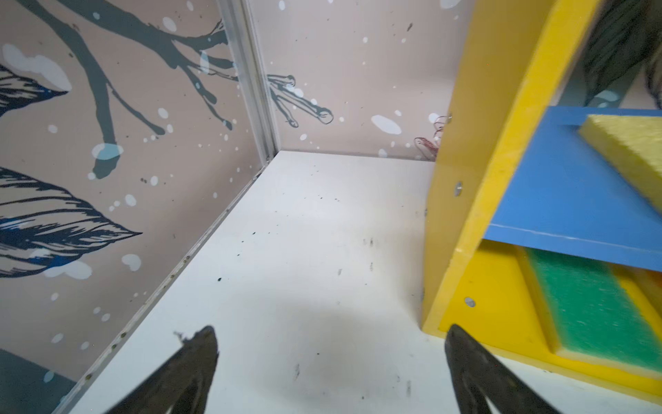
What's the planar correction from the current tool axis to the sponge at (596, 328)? You'd move 0.224 metres right and 0.087 metres down.
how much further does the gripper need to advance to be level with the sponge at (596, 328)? Something like 0.065 metres.
